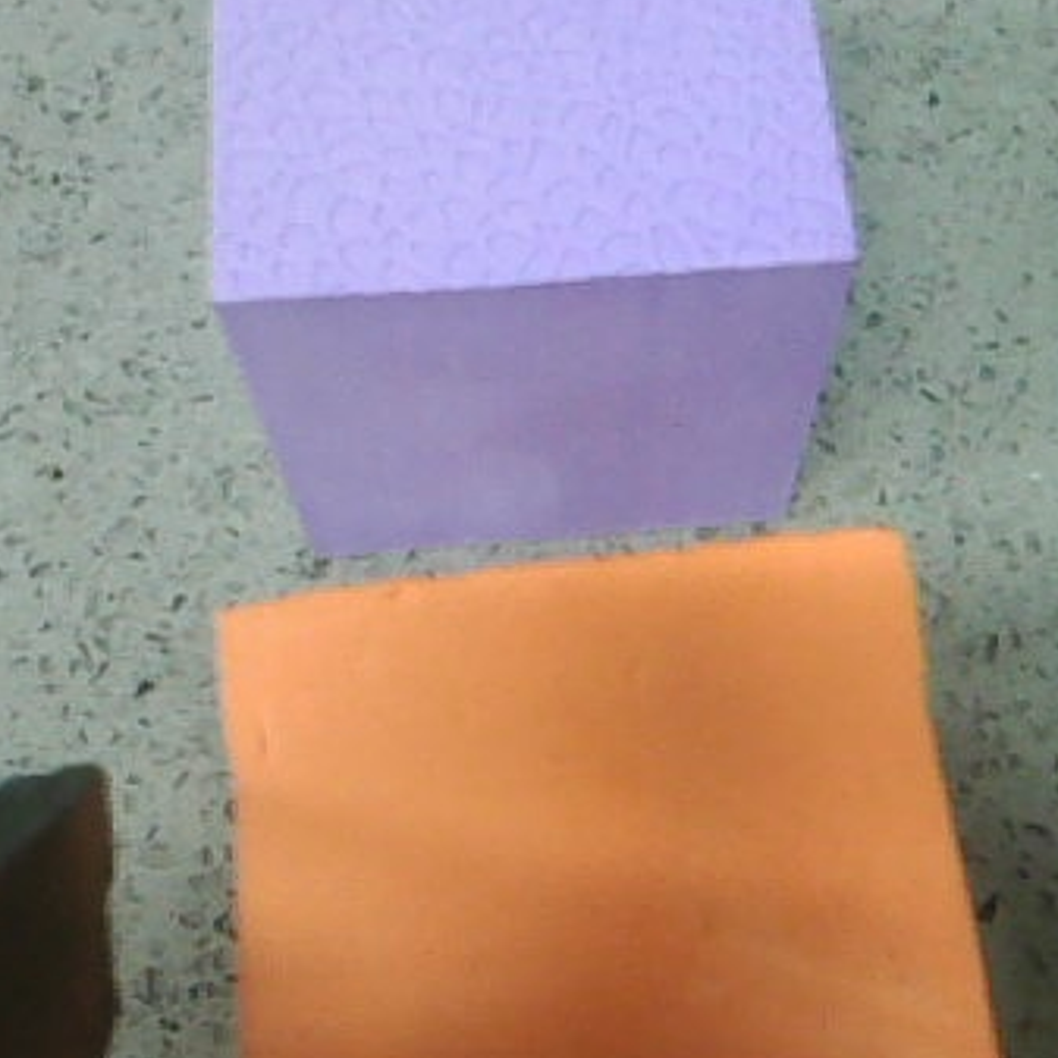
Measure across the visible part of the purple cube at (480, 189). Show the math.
Physical span ≈ 6.0 cm
Edges: (215, 189), (849, 189)
Apparent span = 849 − 215 = 634 px
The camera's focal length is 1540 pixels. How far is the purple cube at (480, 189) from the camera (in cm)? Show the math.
Distance = focal length × physical span ÷ apparent span = 1540 × 6.0 ÷ 634 = 14.6 cm
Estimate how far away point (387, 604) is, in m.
0.129
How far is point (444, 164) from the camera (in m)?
0.147
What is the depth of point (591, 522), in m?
0.191
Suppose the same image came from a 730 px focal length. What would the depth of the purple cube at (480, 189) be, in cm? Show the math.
Distance = focal length × physical span ÷ apparent span = 730 × 6.0 ÷ 634 = 6.9 cm
